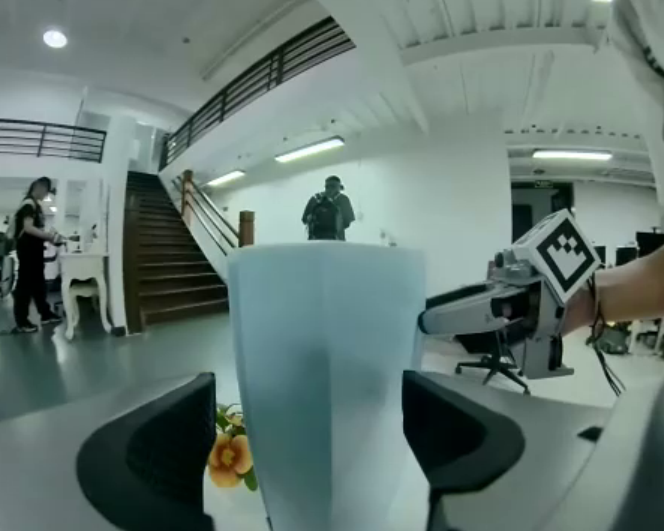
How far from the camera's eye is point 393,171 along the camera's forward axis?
2908mm

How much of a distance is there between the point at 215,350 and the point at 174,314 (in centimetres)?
89.2

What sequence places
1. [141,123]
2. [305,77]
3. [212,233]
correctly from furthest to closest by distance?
[141,123] > [212,233] > [305,77]

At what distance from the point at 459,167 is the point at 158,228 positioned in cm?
443.4

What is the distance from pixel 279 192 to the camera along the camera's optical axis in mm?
3952

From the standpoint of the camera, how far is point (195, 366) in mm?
1320

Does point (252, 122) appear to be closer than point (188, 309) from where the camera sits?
No

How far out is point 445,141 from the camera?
8.205 feet

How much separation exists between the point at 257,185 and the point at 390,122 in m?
2.767

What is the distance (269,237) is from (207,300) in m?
1.904

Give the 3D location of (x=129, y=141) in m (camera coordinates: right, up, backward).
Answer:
(-1.871, 1.172, -1.474)

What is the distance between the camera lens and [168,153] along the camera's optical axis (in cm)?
444.0

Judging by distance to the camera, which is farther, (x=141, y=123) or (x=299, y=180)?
(x=141, y=123)

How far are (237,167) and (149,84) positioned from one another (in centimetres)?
368.7

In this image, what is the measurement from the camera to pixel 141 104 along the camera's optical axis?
13.082 ft

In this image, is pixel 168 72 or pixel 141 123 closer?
pixel 168 72

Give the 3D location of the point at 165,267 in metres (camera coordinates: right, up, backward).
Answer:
(-2.153, -0.036, -2.489)

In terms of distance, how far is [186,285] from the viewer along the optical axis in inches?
97.74

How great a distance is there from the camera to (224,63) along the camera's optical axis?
13.688 feet

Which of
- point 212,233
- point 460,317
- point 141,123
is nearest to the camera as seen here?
point 460,317

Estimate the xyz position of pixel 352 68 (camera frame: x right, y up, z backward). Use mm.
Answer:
(247, 1943, -1810)

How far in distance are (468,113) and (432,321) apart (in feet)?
10.739

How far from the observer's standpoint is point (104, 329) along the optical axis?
150.2cm
